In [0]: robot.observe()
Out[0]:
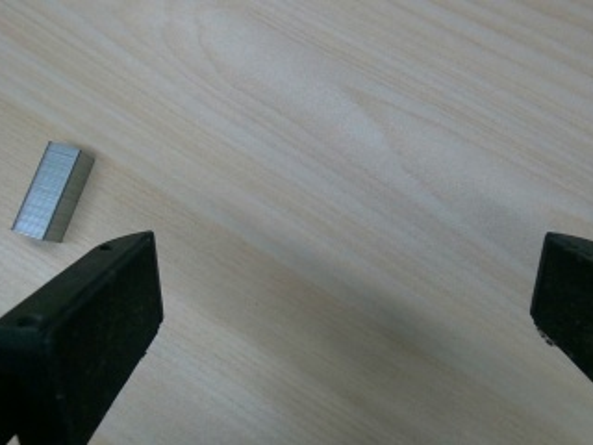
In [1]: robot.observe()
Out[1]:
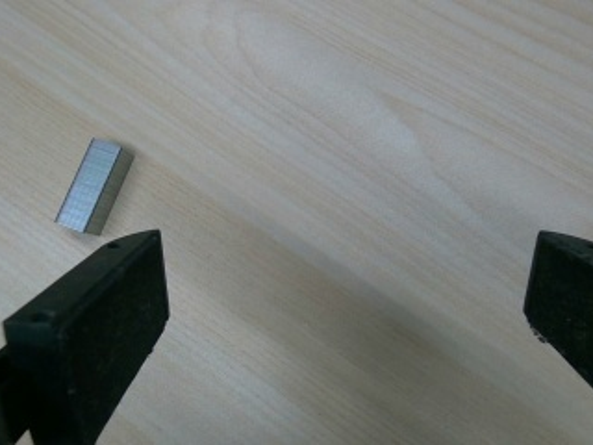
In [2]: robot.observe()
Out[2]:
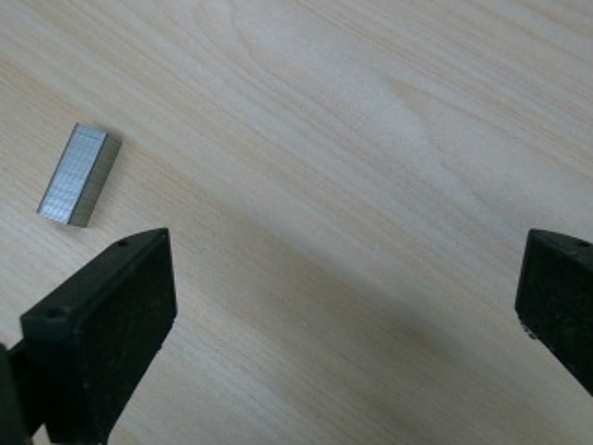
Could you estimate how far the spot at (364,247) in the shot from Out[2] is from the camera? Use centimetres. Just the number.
13.6
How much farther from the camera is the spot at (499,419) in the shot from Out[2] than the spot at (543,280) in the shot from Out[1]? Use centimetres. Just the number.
4.1
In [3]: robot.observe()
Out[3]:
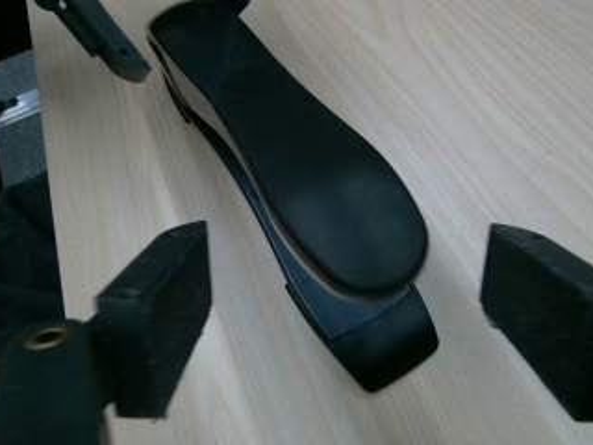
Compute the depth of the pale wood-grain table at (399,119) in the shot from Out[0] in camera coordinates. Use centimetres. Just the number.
15.0
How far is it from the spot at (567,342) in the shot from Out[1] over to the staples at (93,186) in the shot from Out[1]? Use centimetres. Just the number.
15.0
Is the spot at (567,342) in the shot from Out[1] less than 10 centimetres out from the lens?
Yes.
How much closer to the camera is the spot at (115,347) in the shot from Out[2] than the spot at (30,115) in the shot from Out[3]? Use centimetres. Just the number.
115.3
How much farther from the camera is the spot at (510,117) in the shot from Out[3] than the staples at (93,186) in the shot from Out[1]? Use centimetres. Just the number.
7.6
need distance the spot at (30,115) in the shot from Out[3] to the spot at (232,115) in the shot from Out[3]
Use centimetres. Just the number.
134.1
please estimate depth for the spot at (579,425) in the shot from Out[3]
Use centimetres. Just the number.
15.6
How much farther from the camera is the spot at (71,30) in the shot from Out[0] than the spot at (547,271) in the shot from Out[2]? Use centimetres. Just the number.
8.4
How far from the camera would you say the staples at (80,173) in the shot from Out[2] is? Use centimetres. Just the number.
13.8
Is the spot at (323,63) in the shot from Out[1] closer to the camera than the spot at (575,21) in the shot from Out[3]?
Yes.
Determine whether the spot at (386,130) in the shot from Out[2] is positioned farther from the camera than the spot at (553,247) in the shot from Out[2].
Yes.
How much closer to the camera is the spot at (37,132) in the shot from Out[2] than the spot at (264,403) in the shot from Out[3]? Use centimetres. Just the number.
2.8
